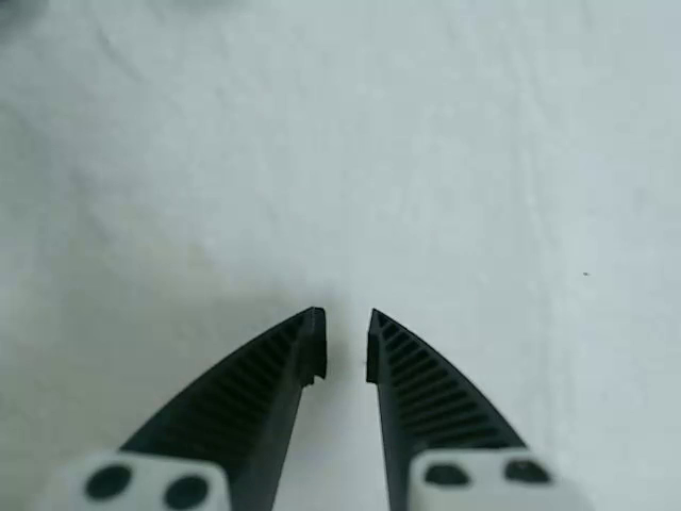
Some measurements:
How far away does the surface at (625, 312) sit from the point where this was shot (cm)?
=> Somewhere near 14.0 centimeters.
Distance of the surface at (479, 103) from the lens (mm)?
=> About 143 millimeters from the camera.
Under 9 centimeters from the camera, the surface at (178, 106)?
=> No
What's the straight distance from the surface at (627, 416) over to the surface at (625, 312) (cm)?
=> Estimated: 3.0 centimeters.
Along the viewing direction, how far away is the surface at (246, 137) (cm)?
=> About 13.9 centimeters from the camera.
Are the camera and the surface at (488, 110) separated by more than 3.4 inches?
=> Yes
